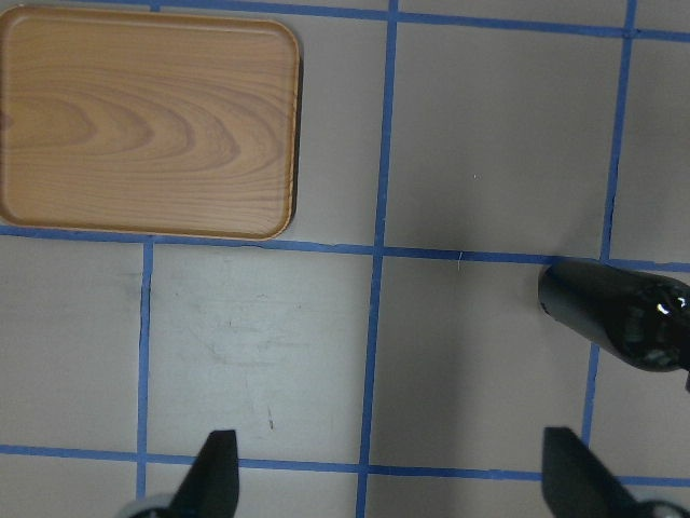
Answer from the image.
Question: Robot, how far are your fingertips from the bottle, in metres? No need to be exact.
Answer: 0.28 meters

